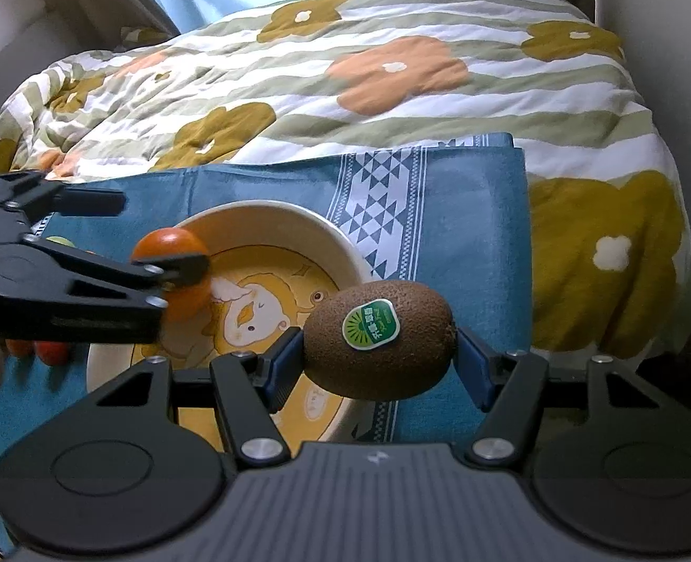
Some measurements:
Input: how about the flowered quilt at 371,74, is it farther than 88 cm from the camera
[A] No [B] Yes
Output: [A] No
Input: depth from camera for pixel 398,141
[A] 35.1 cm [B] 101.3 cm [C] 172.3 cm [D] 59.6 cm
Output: [D] 59.6 cm
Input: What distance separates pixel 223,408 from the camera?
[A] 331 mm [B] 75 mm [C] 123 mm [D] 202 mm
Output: [B] 75 mm
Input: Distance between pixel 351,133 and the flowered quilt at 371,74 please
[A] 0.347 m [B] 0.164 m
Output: [B] 0.164 m
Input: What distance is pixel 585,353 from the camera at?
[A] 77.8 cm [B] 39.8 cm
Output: [B] 39.8 cm
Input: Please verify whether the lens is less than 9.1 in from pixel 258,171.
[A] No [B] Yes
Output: [A] No
